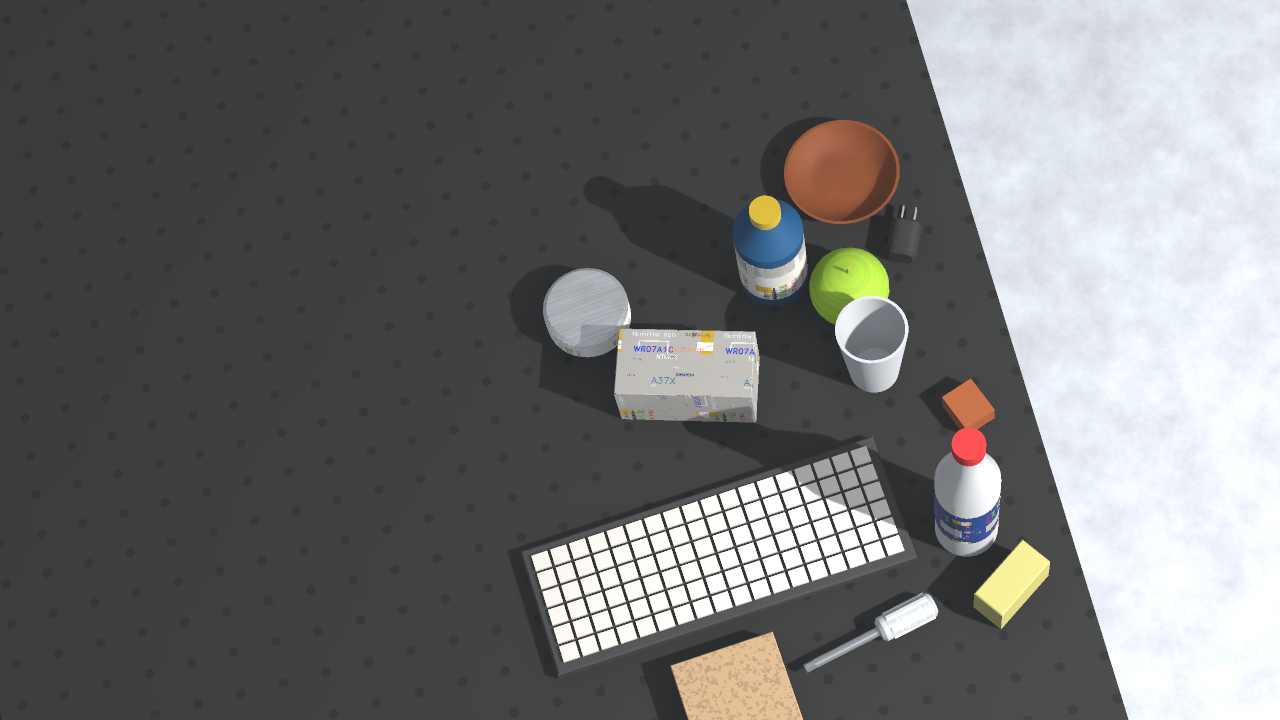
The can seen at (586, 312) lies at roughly 8.4 ft from the camera.
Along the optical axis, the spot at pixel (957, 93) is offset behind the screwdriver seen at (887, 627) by 3.3 ft.
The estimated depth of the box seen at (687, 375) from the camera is 8.2 ft.
